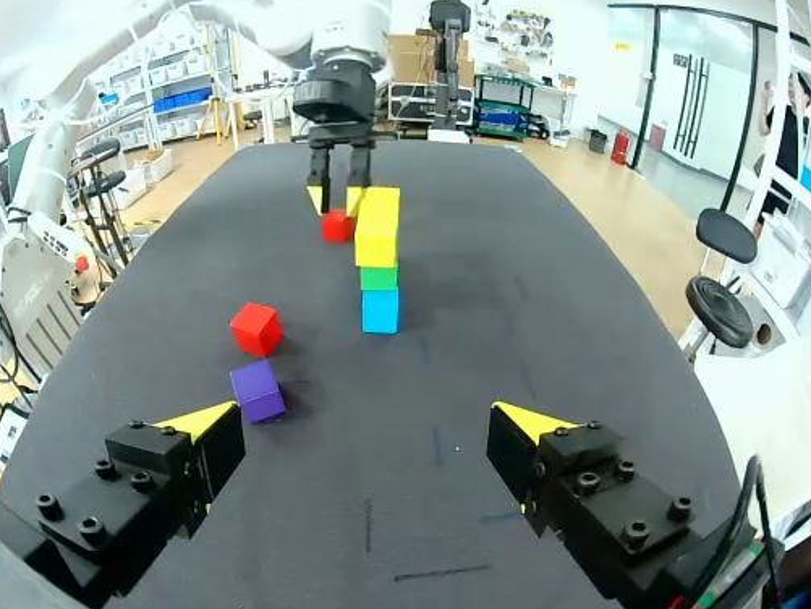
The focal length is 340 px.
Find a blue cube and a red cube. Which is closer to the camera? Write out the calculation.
Blue cube: at (379, 315), depth: about 28.8 cm
Red cube: at (258, 324), depth: about 26.0 cm
Compare the depths: 26.0 < 28.8
Closer: red cube
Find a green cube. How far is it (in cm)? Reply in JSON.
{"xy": [376, 279], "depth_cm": 27.9}
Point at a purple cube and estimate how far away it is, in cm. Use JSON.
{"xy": [258, 392], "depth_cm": 21.0}
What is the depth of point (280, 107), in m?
3.367
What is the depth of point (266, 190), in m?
0.532
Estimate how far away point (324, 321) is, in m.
0.306
